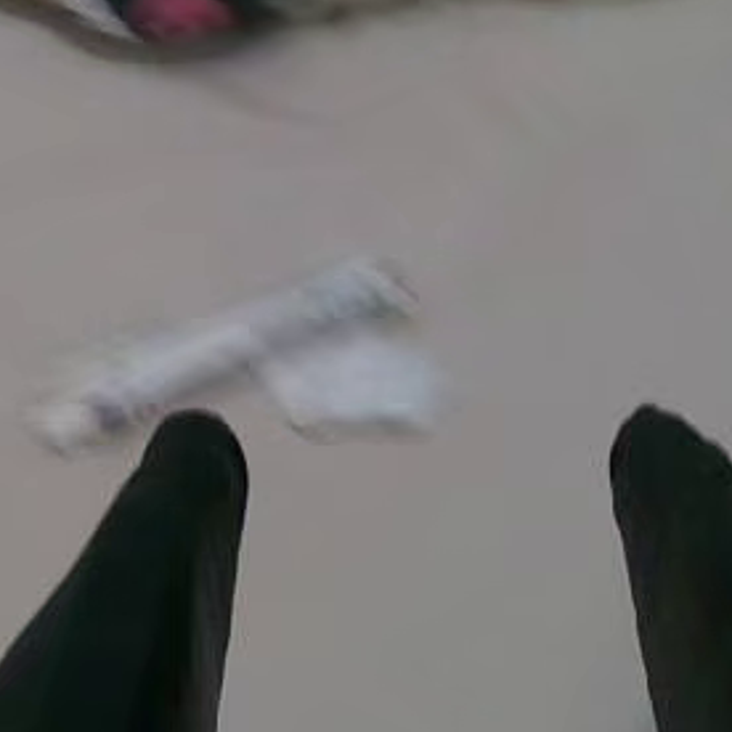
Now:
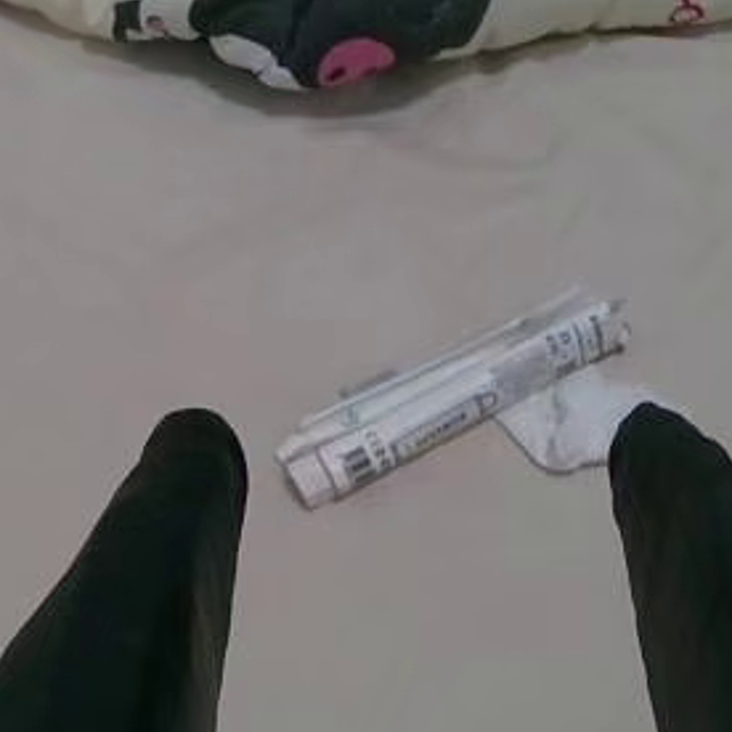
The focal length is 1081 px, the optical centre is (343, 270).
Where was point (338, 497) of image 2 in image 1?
[88, 440]
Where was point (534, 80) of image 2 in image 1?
[377, 38]
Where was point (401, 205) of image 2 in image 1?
[215, 158]
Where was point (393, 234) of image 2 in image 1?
[200, 187]
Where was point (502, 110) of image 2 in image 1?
[338, 66]
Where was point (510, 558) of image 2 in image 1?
hidden
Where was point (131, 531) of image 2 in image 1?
on the gripper
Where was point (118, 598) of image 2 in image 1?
on the gripper
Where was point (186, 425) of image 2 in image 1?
on the gripper
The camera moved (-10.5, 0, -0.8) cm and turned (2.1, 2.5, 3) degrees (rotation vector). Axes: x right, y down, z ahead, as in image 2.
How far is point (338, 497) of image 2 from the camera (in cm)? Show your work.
In image 1: (88, 440)
Lens distortion: small
Without the rotation = (88, 440) rotated by (-2.1, -2.5, -3) degrees = (46, 498)
Shift in x = 46 − 338 = -292 px
Pixels from centre = 46 − 343 = -297 px
Depth = (focal length × move right − pixels from centre × move ahead) / shift = (1081 × (-10.5) − (-297) × (-0.8)) / (-292) = (-11350.5 − 237.6) / (-292) = -11588.1 / (-292) = 39.7 cm
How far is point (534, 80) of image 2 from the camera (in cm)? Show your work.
In image 1: (377, 38)
Lens distortion: small
Without the rotation = (377, 38) rotated by (-2.1, -2.5, -3) degrees = (319, 79)
Shift in x = 319 − 534 = -215 px
Pixels from centre = 319 − 343 = -24 px
Depth = (focal length × move right − pixels from centre × move ahead) / shift = (1081 × (-10.5) − (-24) × (-0.8)) / (-215) = (-11350.5 − 19.2) / (-215) = -11369.7 / (-215) = 52.9 cm
